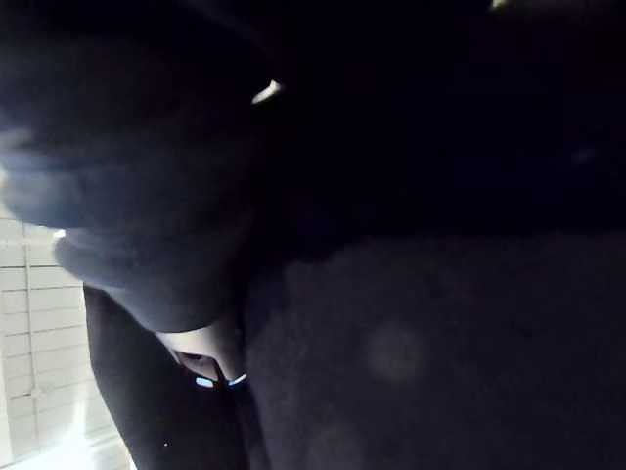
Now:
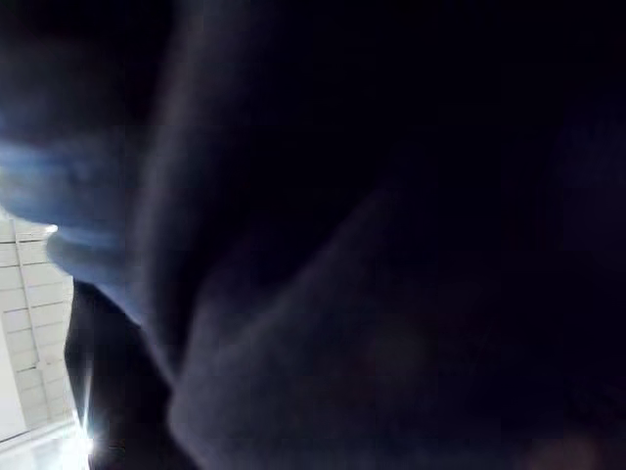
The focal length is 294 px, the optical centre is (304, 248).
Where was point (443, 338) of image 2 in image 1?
out of view
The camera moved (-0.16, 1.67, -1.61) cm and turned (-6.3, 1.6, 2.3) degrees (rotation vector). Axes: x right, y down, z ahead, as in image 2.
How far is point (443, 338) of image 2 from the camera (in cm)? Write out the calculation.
In image 1: out of view, so can't triangulate
Estimated depth ≈ 4.2 cm
